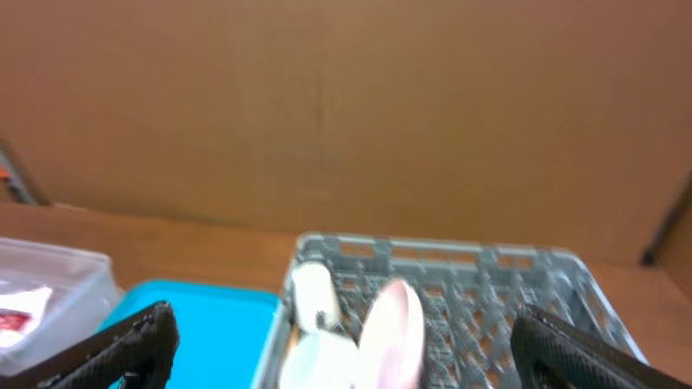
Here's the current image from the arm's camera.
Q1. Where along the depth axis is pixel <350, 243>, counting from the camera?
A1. approximately 64.3cm

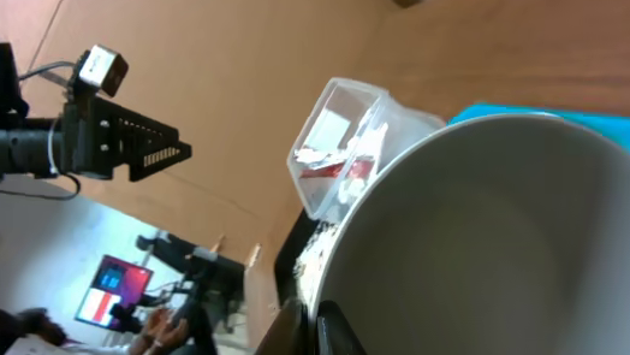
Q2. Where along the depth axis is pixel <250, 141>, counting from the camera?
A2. approximately 108.3cm

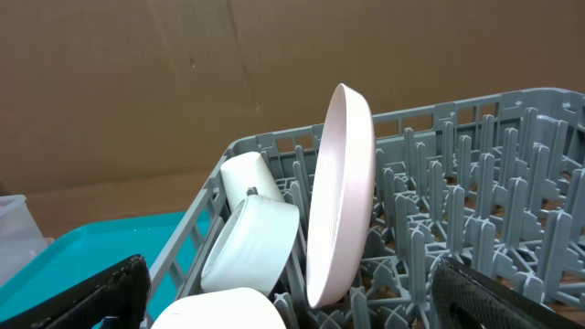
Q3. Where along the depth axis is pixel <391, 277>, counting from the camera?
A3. approximately 28.5cm

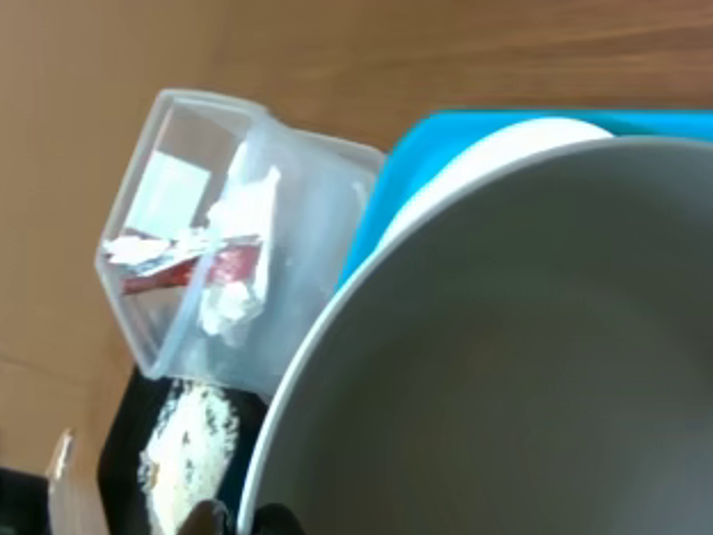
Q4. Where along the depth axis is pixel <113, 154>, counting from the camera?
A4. approximately 101.2cm

